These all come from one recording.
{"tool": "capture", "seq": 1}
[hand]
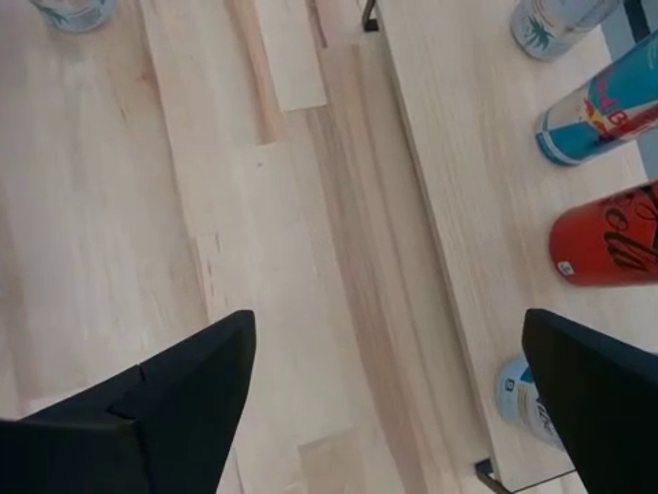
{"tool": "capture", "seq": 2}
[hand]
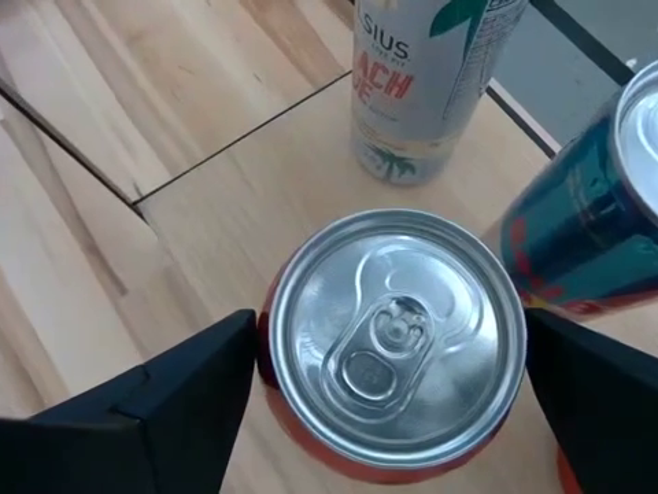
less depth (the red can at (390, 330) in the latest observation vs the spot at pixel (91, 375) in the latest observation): red can at (390, 330) in the latest observation
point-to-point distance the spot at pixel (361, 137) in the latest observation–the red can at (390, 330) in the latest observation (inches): 5.5
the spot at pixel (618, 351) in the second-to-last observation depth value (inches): 3.0
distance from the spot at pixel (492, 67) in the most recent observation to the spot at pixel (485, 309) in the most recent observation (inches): 4.1
